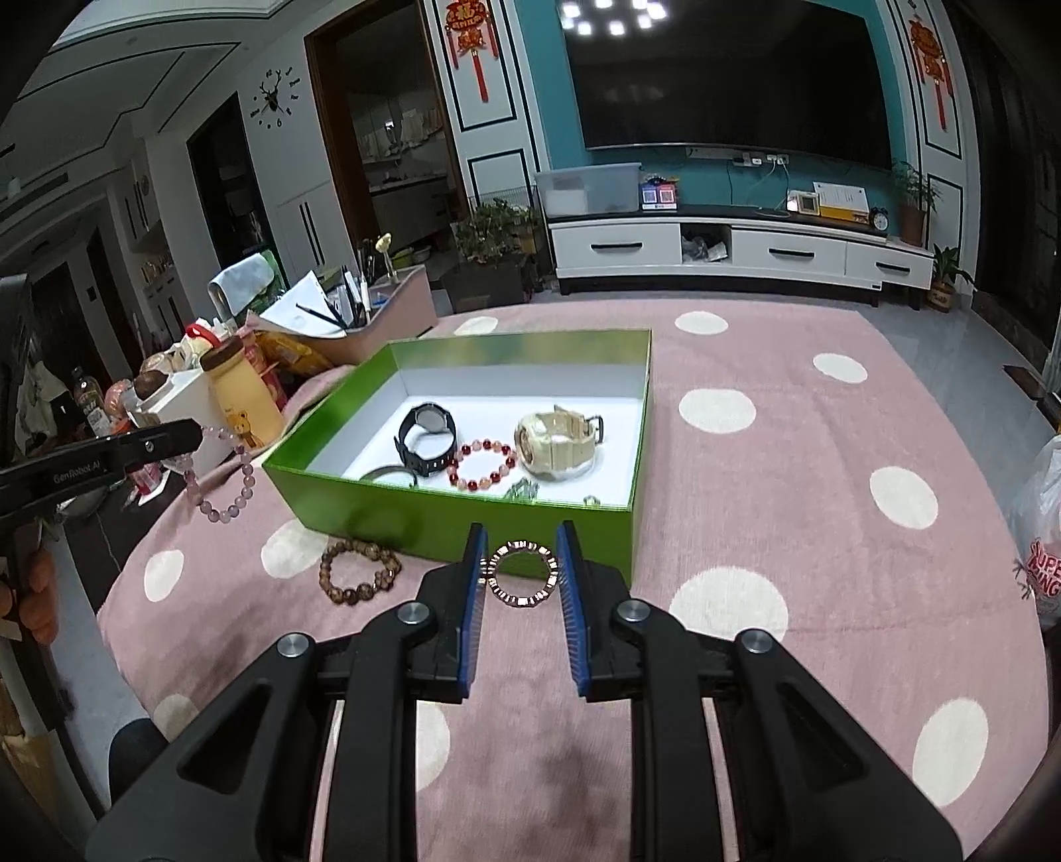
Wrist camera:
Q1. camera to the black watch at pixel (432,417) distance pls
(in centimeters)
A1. Estimated at 38 cm.

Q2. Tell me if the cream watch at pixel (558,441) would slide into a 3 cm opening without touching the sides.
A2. no

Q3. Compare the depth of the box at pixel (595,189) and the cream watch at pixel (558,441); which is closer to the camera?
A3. That would be the cream watch.

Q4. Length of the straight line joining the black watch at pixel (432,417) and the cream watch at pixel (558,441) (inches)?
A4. Somewhere around 6 in.

